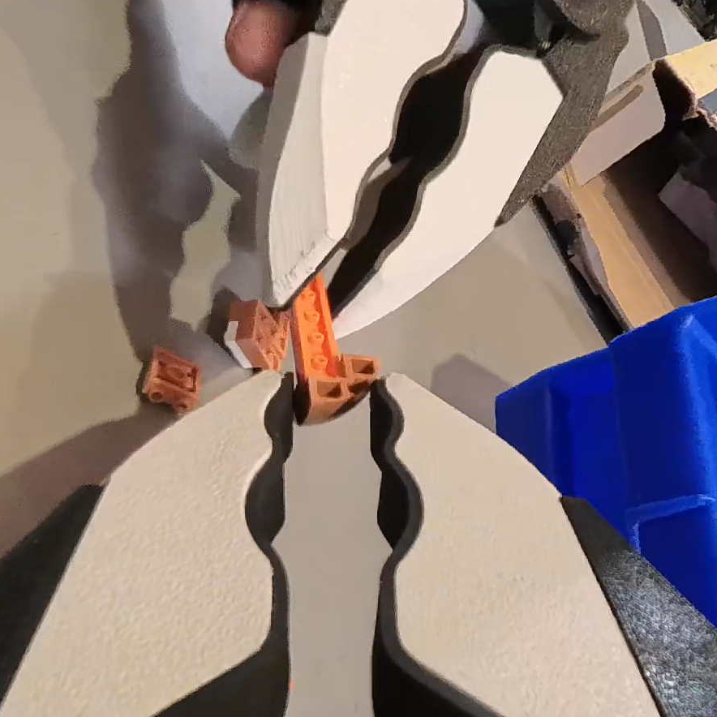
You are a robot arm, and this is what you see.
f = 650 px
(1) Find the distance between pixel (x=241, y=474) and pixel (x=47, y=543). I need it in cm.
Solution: roughly 2.8 centimeters
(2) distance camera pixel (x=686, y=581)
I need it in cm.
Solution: Somewhere near 17.2 centimeters.
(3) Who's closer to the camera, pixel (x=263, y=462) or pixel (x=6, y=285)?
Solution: Pixel (x=263, y=462) is the nearer one.
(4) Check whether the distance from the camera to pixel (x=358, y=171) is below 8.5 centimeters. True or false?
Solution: false
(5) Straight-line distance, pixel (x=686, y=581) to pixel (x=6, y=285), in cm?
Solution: They're about 20.3 centimeters apart.
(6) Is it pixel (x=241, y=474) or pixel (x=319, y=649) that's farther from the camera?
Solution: Pixel (x=319, y=649) is farther.
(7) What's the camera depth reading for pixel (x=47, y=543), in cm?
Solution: Roughly 8.1 centimeters from the viewpoint.
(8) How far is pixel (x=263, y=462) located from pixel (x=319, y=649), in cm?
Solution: Roughly 12.4 centimeters in a straight line.
